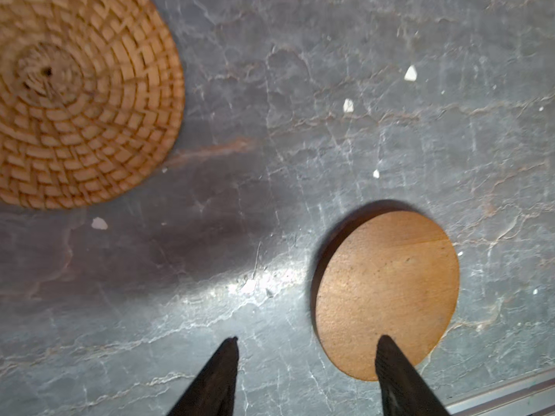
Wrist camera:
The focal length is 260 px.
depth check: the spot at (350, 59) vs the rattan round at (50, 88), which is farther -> the spot at (350, 59)
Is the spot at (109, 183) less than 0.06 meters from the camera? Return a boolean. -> false
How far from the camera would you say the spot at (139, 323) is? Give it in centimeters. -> ~15 centimeters
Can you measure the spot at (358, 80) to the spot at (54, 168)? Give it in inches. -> ~6 inches
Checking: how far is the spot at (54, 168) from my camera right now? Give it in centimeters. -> ~13 centimeters
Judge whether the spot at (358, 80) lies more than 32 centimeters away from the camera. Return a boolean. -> false
